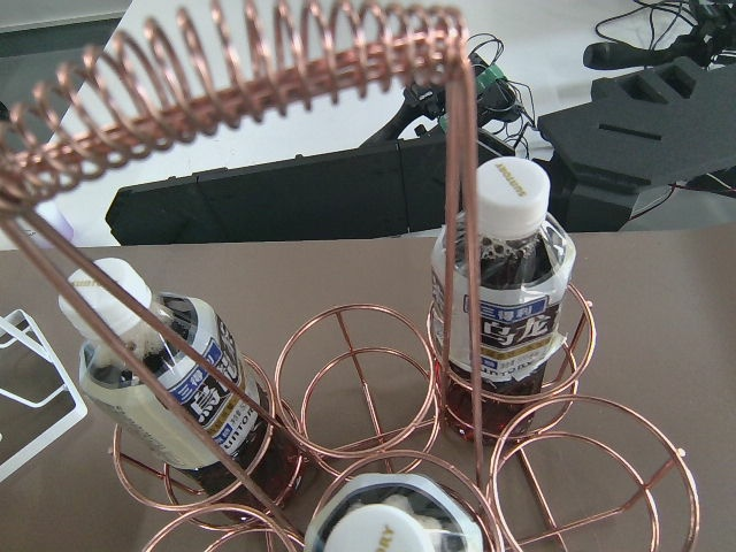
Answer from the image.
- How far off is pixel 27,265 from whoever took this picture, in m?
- Pixel 27,265 sits about 0.518 m away.
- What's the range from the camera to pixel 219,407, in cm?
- Depth: 25.3 cm.
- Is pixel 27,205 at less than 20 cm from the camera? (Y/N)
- Y
